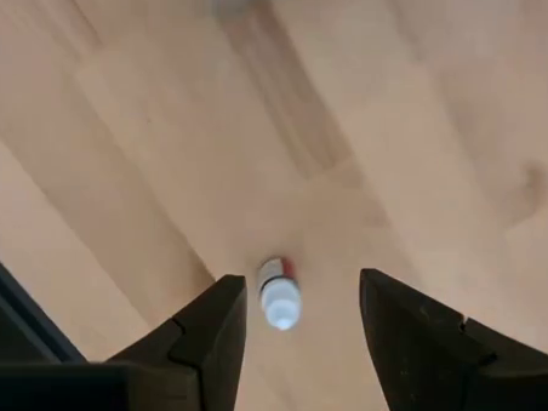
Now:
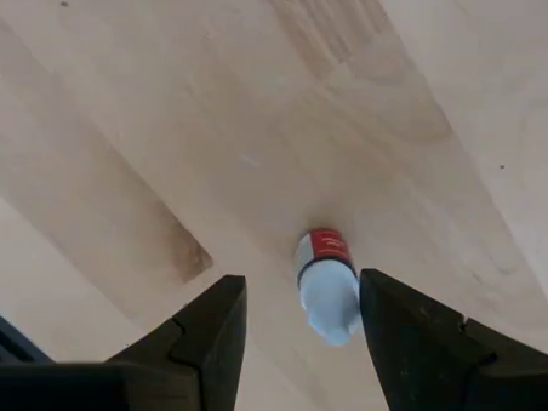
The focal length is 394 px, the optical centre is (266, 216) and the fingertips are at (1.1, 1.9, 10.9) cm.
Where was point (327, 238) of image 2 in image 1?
[286, 264]
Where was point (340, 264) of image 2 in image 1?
[291, 282]
